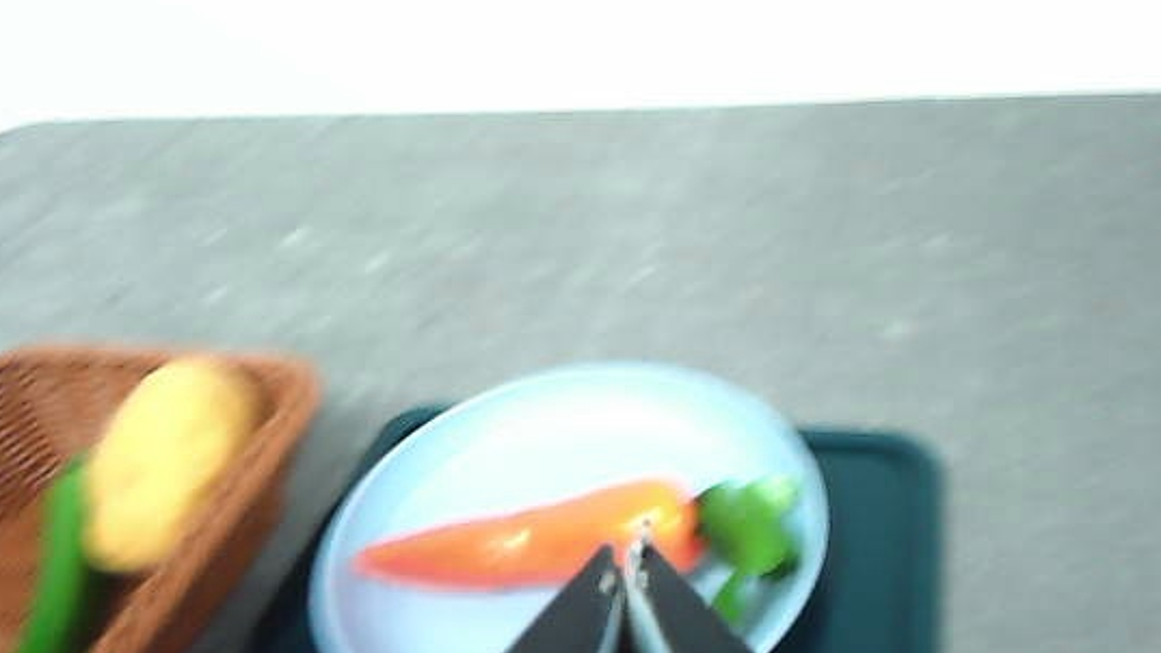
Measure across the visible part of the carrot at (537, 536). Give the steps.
Actual span ≈ 14.0 cm
Edges: (360, 551), (694, 523)
Span in pixels = √((694 - 360)² + (551 - 523)²) = 335 px
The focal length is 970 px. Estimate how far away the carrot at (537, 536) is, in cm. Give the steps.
Distance from the camera = focal length × actual span / span in pixels = 970 × 14.0 / 335 = 40.5 cm
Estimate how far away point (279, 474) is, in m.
0.429
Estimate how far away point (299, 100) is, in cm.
87.0
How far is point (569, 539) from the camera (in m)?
0.378
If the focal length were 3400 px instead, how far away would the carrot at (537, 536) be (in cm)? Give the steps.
Distance from the camera = focal length × actual span / span in pixels = 3400 × 14.0 / 335 = 142.1 cm
